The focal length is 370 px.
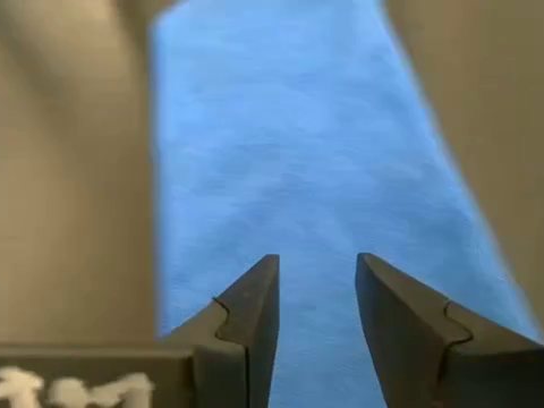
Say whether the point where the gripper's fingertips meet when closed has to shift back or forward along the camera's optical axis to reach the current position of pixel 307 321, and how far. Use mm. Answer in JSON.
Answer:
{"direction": "forward", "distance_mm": 40}

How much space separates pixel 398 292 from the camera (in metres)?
0.077

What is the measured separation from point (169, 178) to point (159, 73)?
8.3 cm

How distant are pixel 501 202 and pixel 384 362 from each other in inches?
4.42

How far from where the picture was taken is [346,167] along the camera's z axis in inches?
7.04

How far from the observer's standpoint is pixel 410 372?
0.070 metres

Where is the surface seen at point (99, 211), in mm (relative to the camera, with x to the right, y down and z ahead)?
(-91, 4, 194)

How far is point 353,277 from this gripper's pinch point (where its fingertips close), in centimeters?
5.1

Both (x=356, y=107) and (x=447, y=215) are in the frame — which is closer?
(x=447, y=215)

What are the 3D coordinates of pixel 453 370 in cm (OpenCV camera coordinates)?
(2.8, 2.6, 5.5)

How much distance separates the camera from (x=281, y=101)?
0.206 metres

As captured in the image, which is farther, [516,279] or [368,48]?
[368,48]

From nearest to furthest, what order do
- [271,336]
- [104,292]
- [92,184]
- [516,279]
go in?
[271,336] < [516,279] < [104,292] < [92,184]

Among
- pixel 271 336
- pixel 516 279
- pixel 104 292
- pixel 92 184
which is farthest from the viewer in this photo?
pixel 92 184

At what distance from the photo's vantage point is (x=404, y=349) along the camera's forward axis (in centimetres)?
7.3

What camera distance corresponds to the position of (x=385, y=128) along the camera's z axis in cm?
18.5

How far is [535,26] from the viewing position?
0.658 ft

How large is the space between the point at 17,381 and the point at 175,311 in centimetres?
12.9

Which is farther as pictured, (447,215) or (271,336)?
(447,215)

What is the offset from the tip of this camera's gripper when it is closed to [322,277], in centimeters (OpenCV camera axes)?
(0.8, 1.2, 4.7)

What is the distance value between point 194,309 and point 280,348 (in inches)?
1.63

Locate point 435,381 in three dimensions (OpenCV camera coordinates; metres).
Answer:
(0.028, 0.030, 0.061)

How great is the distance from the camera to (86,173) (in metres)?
0.208

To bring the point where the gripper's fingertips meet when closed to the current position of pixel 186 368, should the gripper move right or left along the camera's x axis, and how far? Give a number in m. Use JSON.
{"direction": "left", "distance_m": 0.022}

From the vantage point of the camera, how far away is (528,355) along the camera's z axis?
0.133 ft

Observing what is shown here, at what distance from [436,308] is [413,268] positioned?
0.086 meters

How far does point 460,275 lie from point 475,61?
124mm
